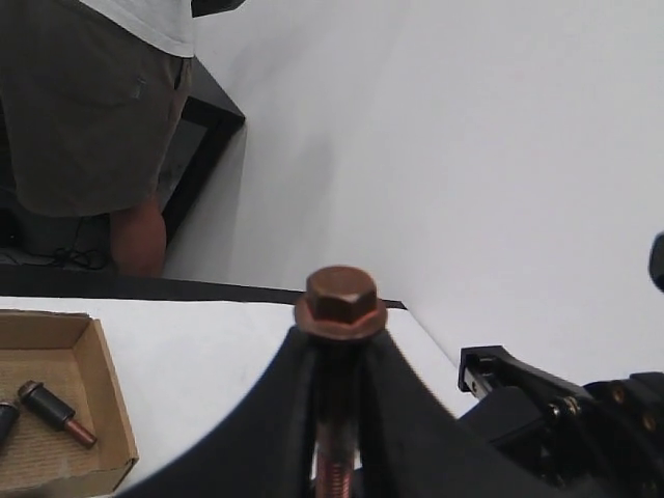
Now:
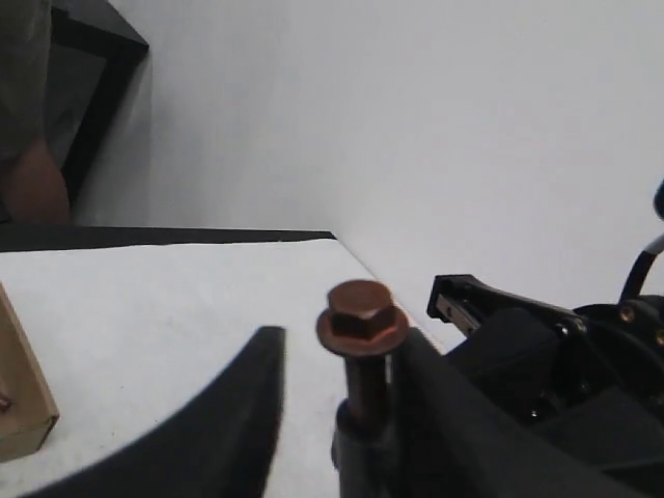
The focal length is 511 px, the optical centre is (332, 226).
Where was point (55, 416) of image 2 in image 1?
[134, 458]
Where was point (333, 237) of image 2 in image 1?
[403, 307]
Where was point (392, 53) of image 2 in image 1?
[473, 133]
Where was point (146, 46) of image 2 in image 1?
[243, 118]
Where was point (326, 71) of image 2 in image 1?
[407, 147]
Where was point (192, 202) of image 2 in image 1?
[270, 263]
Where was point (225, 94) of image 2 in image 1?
[310, 165]
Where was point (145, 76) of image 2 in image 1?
[239, 145]
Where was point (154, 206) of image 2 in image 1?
[234, 265]
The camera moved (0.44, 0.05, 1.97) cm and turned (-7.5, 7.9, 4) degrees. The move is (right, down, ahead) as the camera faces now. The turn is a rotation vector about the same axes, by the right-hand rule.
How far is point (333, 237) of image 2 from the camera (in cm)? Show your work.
In image 1: (403, 307)
Lens distortion: small
Without the rotation = (403, 307) rotated by (7.5, -7.9, -4) degrees = (335, 236)
Disparity in x = 335 - 333 = 2 px, too small to triangulate
Depth ~ 94.8 cm
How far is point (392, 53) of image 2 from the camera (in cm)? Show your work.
In image 1: (473, 133)
Lens distortion: small
Without the rotation = (473, 133) rotated by (7.5, -7.9, -4) degrees = (394, 58)
Disparity in y = 58 - 53 = 5 px, too small to triangulate
Depth ~ 82.9 cm
